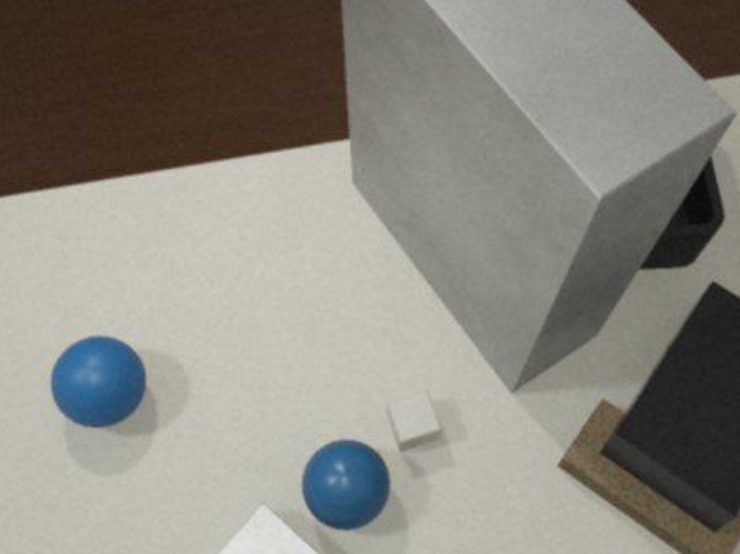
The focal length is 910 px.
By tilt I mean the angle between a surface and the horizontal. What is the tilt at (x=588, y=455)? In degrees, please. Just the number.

0

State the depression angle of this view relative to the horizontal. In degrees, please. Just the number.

66

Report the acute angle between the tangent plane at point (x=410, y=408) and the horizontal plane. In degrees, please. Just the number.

0

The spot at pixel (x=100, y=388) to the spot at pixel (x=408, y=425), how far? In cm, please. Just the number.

13.9

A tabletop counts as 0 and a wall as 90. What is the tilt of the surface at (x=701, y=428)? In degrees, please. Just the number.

12

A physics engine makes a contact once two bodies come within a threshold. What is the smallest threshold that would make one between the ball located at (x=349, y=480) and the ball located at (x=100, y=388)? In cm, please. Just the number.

8.4

